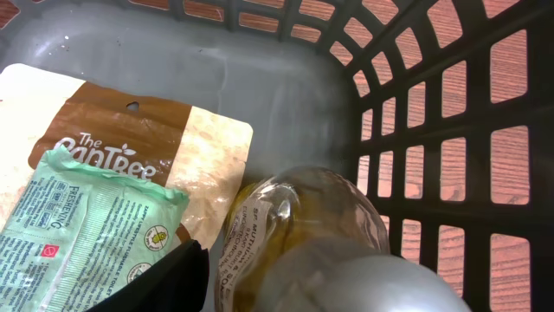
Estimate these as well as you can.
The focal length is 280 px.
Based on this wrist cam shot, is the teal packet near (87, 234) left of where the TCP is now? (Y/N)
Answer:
Y.
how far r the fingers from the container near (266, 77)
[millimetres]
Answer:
Around 145 millimetres.
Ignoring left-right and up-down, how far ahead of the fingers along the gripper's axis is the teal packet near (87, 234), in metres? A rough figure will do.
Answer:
Around 0.03 metres.
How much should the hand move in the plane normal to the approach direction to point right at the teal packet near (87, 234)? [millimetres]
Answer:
Left 91 millimetres; down 21 millimetres.
